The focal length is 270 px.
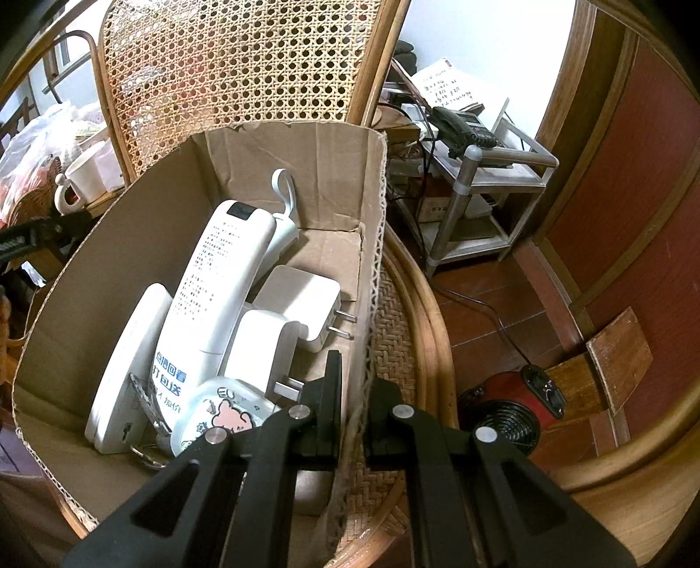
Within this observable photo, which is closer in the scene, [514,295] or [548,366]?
[548,366]

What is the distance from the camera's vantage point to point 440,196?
0.690 m

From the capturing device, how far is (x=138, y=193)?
0.129 meters

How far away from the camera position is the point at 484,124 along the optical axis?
619 millimetres

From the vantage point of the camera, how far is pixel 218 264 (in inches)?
4.89

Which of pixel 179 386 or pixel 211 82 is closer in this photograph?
pixel 179 386

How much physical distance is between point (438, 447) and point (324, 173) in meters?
0.194

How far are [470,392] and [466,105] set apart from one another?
2.529ft

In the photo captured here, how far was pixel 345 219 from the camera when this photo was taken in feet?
0.755

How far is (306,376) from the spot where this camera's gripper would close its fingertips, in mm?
48

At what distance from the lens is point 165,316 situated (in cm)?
12.6

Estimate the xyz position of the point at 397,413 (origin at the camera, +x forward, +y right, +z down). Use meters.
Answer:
(0.074, 0.015, 0.037)

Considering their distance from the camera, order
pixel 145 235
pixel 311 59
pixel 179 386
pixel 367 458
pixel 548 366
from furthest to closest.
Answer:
pixel 548 366 > pixel 311 59 > pixel 145 235 > pixel 179 386 > pixel 367 458

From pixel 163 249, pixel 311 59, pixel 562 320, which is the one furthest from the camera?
pixel 562 320

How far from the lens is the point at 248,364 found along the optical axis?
5.08 inches

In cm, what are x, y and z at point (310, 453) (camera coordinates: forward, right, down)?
(6.4, -1.0, 4.5)

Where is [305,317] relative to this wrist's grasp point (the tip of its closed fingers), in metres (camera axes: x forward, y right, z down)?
(0.034, -0.027, -0.020)

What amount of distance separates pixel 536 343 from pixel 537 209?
1.536 feet

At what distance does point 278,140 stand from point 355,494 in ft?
0.815

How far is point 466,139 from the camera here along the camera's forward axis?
441 millimetres

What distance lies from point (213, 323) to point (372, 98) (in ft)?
0.791

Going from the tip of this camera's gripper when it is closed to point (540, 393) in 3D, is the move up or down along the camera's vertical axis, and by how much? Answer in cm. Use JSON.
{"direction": "down", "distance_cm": 15.5}

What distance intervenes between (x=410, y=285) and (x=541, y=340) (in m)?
0.741

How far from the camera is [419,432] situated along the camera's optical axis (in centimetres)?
6.7

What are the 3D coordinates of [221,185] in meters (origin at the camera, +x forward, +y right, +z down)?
(0.212, -0.114, -0.094)

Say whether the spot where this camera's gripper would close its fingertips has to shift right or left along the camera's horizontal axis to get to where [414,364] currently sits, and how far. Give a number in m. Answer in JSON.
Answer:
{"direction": "right", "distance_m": 0.047}

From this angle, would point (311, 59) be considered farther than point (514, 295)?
No
